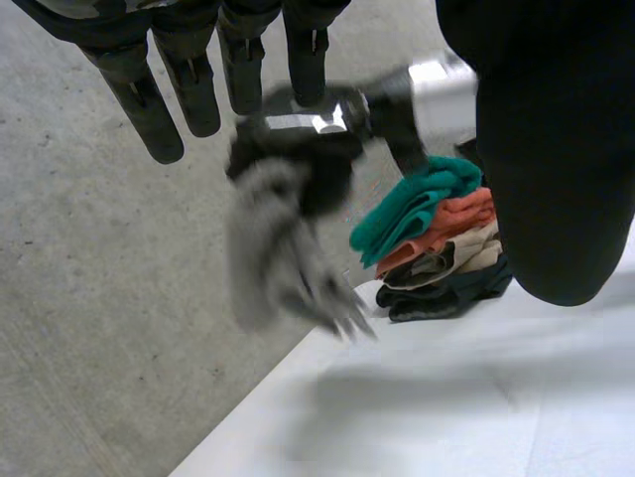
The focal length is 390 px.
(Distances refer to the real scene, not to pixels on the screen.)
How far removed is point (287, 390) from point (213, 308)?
0.698ft

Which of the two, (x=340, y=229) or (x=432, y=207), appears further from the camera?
(x=340, y=229)

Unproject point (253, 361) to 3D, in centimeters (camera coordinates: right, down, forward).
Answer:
(-13.1, 24.0, 78.4)

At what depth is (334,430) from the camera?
0.490 m

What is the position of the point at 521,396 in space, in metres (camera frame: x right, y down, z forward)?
(0.200, 0.152, 0.381)

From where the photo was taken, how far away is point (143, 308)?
0.670 metres

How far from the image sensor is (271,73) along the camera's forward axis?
3.416 ft

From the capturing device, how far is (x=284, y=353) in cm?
83.7

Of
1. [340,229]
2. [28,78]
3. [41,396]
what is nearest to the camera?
[41,396]

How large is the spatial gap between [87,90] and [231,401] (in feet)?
2.074

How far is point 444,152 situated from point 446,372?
1.332 m

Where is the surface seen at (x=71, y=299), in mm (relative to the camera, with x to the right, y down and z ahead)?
(-385, 90, 604)

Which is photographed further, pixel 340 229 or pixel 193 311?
pixel 340 229

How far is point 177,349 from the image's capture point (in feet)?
2.264

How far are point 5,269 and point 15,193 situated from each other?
0.394 feet

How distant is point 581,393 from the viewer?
347mm

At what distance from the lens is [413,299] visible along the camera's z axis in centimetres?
64.7

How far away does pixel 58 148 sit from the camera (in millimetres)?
648

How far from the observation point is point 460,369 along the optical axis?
0.470 m

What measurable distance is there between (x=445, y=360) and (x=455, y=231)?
199mm

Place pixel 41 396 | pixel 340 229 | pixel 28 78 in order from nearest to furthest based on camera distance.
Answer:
pixel 41 396 → pixel 28 78 → pixel 340 229

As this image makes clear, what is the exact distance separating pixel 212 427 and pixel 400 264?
44.1 centimetres

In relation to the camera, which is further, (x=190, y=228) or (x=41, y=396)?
(x=190, y=228)
